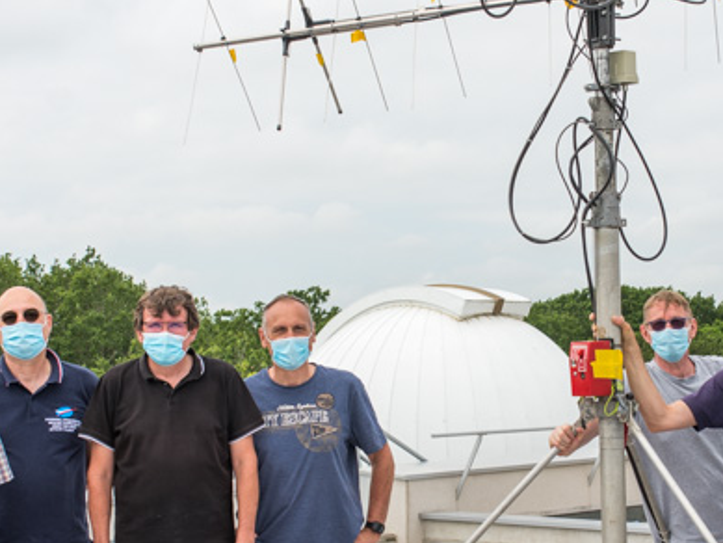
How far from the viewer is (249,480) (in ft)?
18.4

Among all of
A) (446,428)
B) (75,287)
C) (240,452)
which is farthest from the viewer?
(75,287)

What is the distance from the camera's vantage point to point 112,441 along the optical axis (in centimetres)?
562

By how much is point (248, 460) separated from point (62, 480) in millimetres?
715

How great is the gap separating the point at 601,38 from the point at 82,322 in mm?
65515

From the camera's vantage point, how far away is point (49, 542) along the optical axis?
5625 millimetres

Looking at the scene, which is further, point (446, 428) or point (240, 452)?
point (446, 428)

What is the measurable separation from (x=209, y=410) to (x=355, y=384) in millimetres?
654

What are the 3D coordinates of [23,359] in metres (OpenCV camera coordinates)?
(-1.31, 0.34, 5.72)

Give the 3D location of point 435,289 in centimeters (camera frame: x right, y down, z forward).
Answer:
(149, 36, 2877)

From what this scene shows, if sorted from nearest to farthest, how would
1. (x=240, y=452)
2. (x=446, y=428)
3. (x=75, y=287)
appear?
(x=240, y=452), (x=446, y=428), (x=75, y=287)

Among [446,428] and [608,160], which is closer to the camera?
[608,160]

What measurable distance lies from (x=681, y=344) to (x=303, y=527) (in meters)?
1.73

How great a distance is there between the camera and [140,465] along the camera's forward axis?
5.54m

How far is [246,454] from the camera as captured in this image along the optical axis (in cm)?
563

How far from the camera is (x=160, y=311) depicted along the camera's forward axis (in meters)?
5.67

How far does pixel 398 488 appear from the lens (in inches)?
578

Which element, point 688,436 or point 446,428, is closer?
point 688,436

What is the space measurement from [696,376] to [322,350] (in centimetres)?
2272

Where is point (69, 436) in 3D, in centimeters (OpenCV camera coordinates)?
(-113, 64, 570)

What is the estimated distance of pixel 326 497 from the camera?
5.76m

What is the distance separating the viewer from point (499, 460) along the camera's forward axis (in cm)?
2645

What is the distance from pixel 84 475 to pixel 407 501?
899 cm
